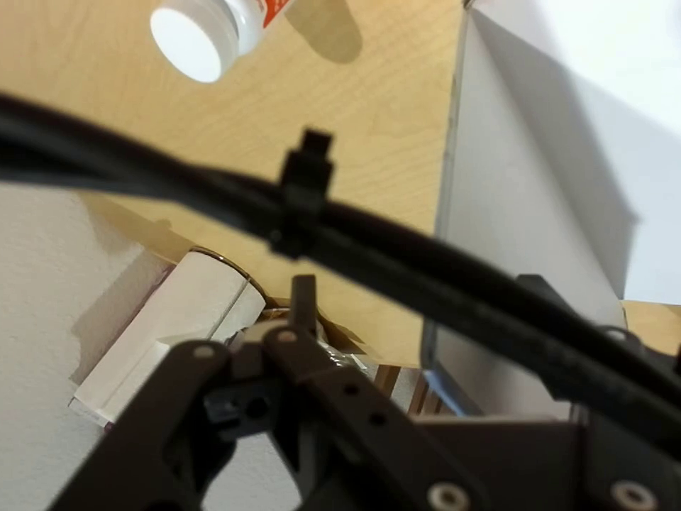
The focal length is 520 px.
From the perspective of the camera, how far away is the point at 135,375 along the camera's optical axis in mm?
777

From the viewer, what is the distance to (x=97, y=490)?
0.254 feet

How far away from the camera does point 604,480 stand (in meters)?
0.07

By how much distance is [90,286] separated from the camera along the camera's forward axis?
99.2 centimetres

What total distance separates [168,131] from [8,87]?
0.31 metres

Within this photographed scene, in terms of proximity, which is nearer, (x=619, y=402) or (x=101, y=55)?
(x=619, y=402)

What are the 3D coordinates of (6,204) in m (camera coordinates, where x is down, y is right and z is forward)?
(-0.092, -0.607, 0.926)

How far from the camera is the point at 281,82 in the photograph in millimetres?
403

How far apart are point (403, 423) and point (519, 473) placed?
2.0 cm

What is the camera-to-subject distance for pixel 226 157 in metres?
0.54

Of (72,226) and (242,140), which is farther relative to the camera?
(72,226)

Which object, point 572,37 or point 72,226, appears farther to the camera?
point 72,226

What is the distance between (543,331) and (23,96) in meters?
0.80

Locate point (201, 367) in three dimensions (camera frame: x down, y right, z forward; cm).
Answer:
(2.4, -2.9, 10.9)

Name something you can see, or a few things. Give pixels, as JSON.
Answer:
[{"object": "raised cover", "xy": [498, 170]}]

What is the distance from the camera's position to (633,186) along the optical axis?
0.31m

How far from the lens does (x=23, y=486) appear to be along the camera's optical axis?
90.0 centimetres

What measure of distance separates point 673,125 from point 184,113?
0.41 meters
